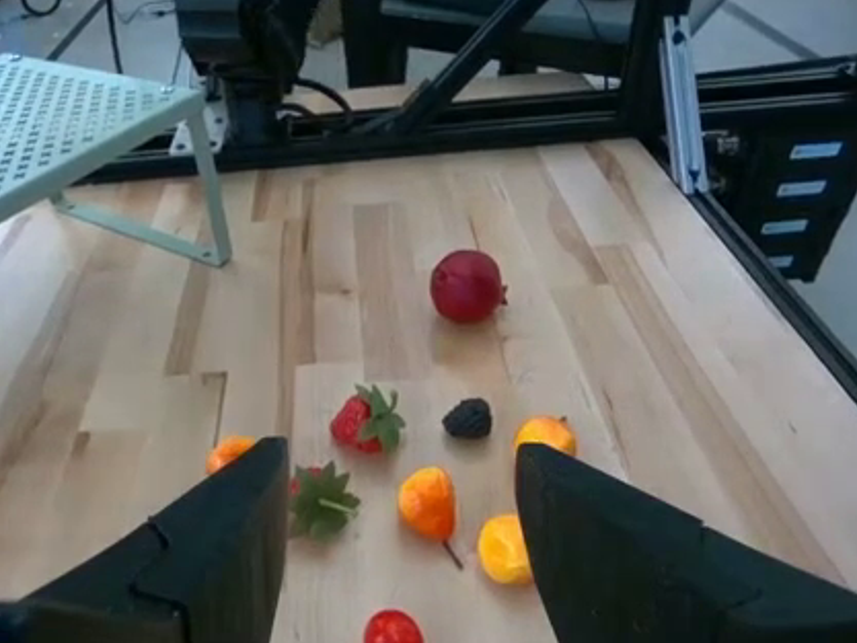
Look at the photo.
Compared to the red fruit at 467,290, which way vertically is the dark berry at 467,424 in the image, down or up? down
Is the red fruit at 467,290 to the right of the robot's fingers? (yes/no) yes
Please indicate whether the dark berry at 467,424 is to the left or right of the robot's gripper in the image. right
